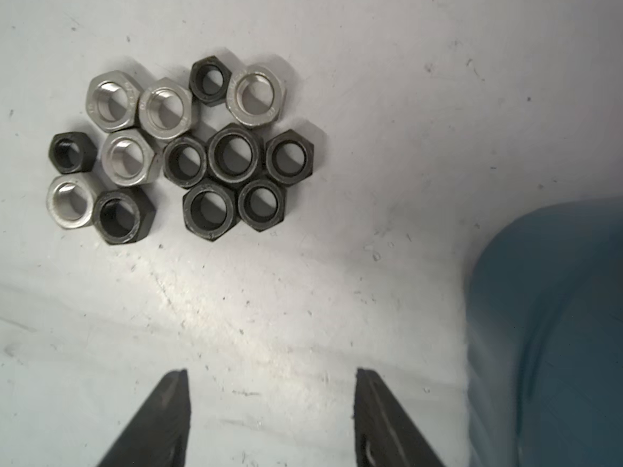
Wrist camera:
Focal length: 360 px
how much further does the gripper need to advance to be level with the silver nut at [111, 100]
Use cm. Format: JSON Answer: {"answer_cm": 10.0}
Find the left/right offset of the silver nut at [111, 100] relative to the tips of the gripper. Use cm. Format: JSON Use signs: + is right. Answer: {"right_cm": -7.6}
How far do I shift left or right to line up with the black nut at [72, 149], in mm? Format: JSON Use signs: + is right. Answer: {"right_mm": -98}
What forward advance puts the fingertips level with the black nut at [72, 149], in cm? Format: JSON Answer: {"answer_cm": 9.7}
